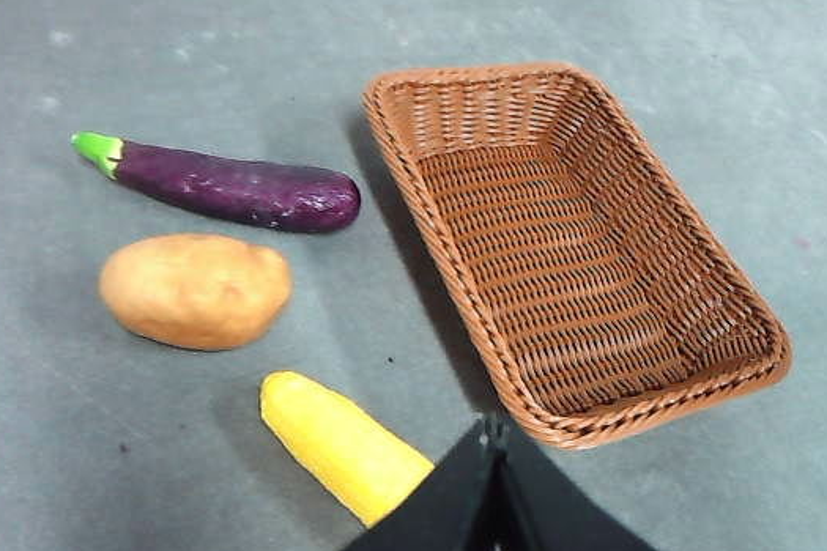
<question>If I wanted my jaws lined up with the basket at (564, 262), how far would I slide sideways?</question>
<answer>Probably 4.9 cm to the right.</answer>
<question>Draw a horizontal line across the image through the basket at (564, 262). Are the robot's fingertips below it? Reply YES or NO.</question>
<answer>YES.</answer>
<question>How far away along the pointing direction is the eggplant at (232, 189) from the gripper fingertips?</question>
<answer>31.6 cm.</answer>
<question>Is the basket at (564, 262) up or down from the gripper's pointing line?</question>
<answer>The gripper should go down.</answer>
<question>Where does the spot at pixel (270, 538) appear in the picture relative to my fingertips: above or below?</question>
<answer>In the picture, the spot at pixel (270, 538) is below the fingertips.</answer>
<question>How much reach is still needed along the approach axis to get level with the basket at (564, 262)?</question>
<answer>Approx. 37.1 cm.</answer>
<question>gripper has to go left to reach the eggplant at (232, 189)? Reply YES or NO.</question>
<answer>YES</answer>
